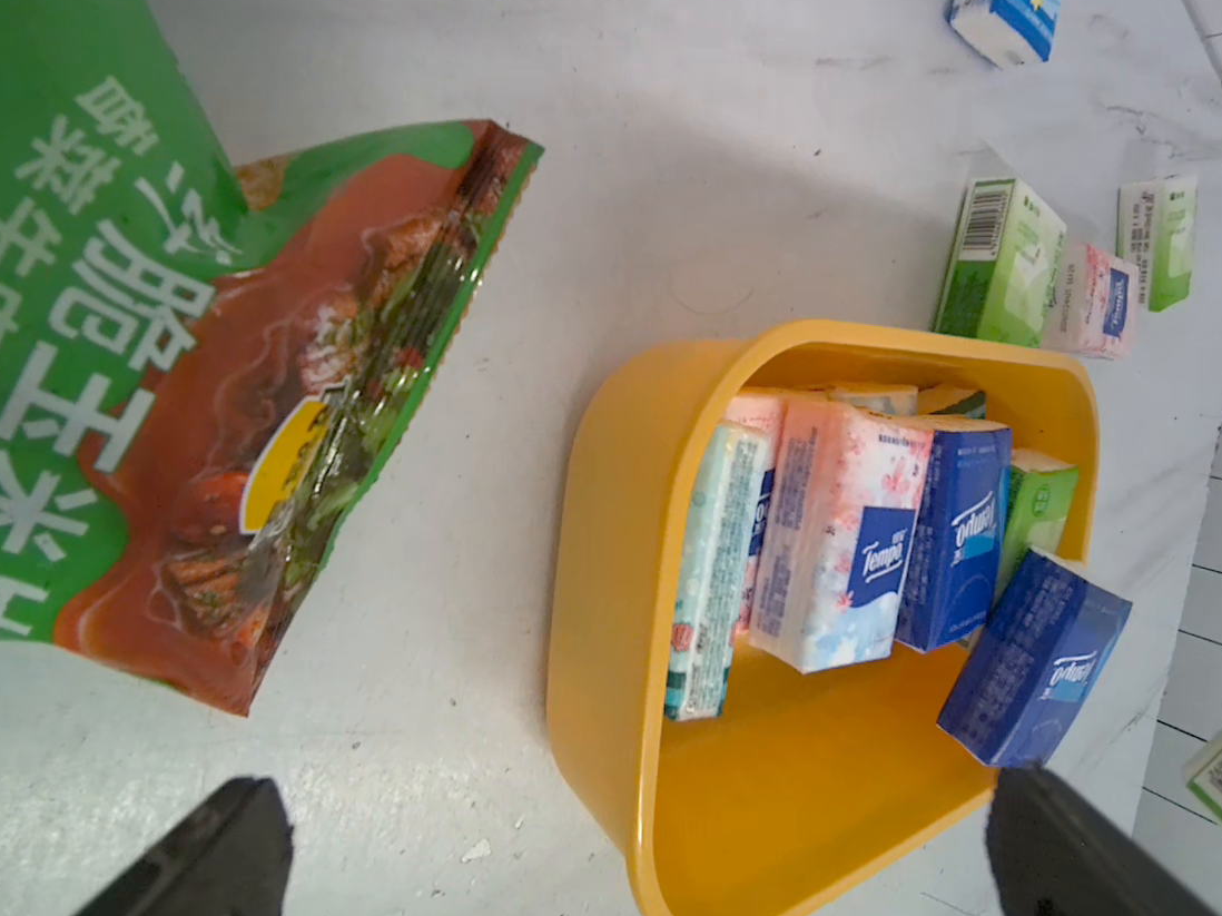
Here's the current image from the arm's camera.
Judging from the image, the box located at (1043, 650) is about 7.3 centimeters long.
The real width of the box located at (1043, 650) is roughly 4.6 centimeters.
